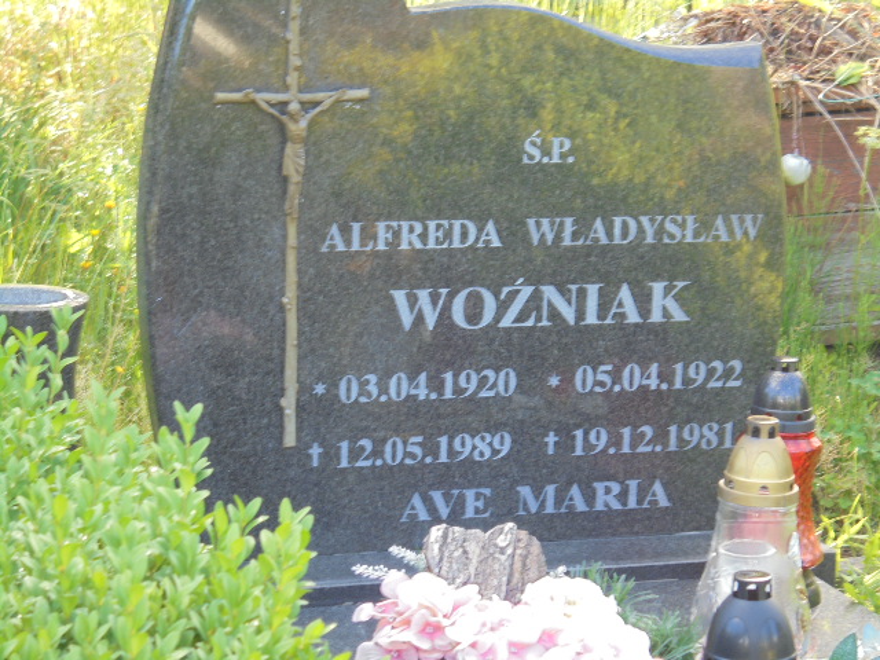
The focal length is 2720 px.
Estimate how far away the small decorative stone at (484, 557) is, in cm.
322.8
